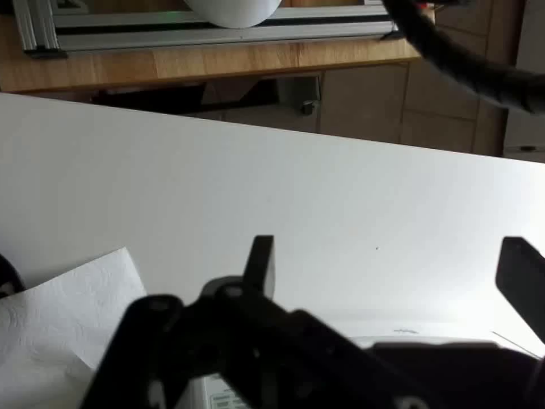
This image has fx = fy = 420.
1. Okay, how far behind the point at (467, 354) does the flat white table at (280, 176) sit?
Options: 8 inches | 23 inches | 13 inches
23 inches
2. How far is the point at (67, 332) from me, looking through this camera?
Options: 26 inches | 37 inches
26 inches
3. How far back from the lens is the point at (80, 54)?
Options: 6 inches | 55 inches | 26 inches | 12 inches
26 inches
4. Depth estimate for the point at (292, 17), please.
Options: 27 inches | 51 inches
27 inches
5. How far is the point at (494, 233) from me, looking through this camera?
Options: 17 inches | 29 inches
29 inches
